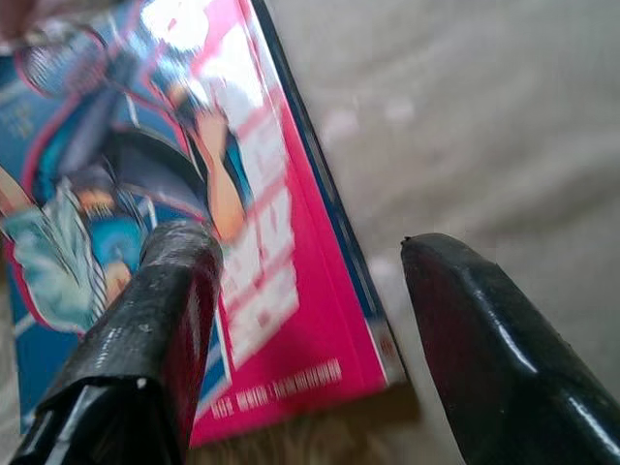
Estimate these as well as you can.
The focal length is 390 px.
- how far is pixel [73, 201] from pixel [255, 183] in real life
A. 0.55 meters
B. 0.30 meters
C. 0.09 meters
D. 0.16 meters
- C. 0.09 meters
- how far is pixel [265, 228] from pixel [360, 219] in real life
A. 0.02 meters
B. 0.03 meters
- B. 0.03 meters
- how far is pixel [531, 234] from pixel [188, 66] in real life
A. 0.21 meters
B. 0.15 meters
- B. 0.15 meters
